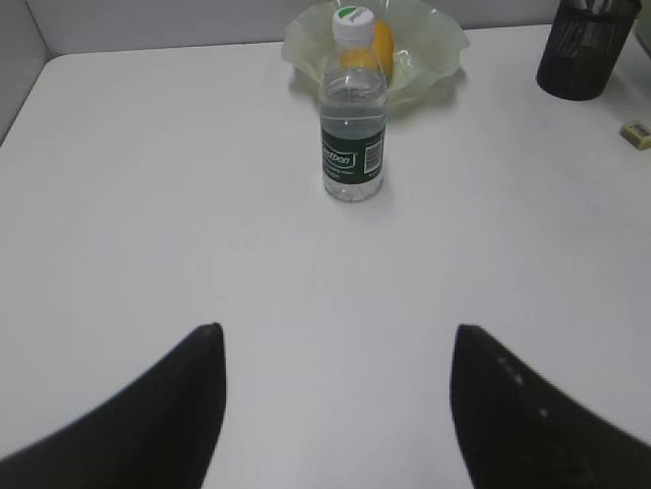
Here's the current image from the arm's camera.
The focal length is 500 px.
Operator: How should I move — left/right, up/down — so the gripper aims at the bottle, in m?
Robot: 0.018 metres to the right / 0.006 metres up
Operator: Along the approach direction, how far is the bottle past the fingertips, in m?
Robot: 0.321 metres
